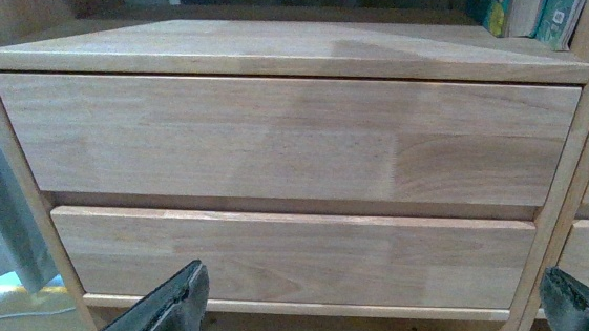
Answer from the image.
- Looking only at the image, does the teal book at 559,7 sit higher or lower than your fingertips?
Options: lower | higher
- higher
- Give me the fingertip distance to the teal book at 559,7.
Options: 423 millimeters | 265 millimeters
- 423 millimeters
